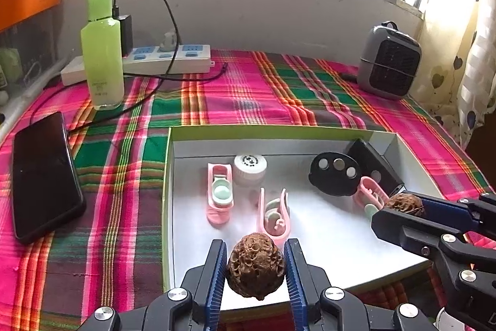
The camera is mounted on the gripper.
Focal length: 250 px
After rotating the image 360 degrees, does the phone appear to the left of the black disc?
yes
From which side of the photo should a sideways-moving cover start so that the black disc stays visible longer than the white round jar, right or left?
left
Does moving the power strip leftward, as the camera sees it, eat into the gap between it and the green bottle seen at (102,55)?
yes
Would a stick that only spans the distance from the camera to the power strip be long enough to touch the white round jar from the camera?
yes
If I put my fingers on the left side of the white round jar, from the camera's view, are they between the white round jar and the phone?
yes
